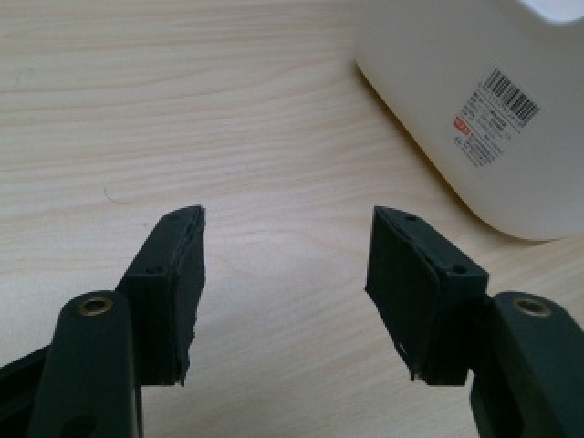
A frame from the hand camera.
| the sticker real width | 33 mm |
